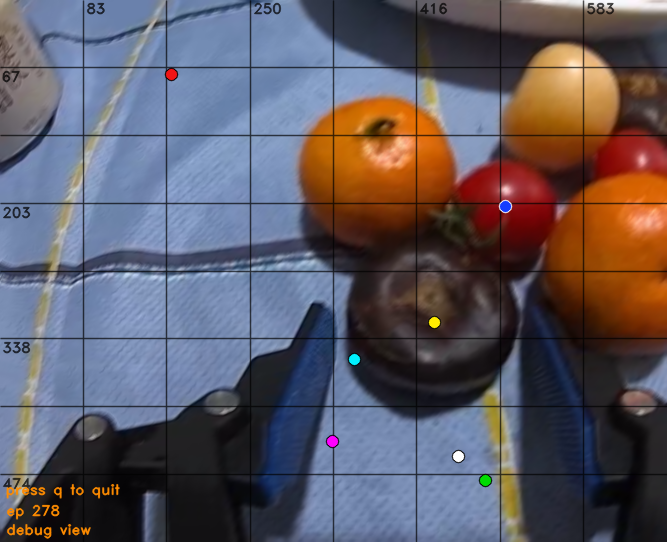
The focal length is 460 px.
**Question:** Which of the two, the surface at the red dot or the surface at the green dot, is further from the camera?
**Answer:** The surface at the red dot

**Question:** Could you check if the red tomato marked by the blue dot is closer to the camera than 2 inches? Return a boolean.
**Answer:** False

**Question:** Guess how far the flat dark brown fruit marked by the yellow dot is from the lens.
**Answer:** 4.1 inches

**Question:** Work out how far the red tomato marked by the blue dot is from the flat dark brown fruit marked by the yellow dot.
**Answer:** 1.4 inches

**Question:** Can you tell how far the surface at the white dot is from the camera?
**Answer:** 4.3 inches

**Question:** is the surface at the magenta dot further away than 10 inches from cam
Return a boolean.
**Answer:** False

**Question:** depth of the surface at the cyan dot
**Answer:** 5.0 inches

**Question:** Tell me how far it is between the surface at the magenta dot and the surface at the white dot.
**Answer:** 1.3 inches

